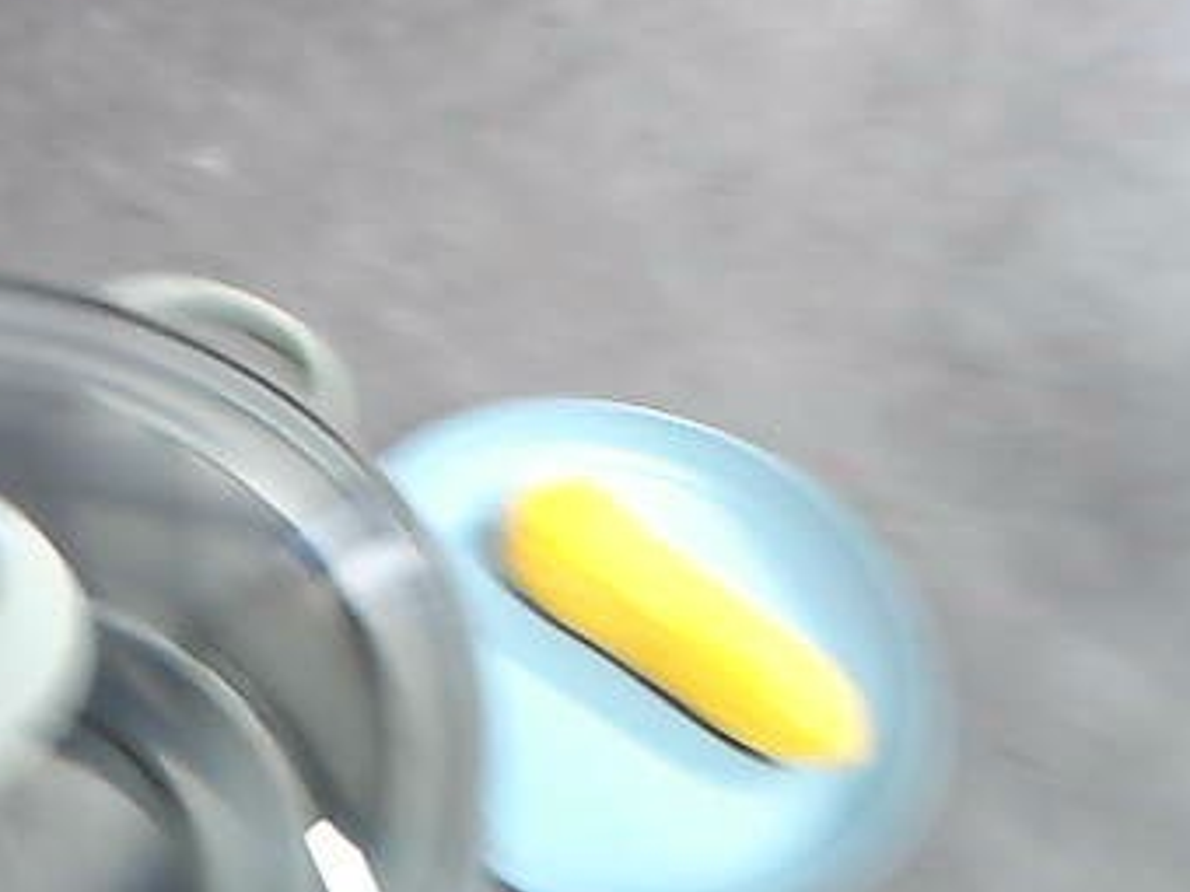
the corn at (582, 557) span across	3.9 centimeters
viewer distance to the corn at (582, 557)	50.1 centimeters
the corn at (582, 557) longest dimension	13.9 centimeters
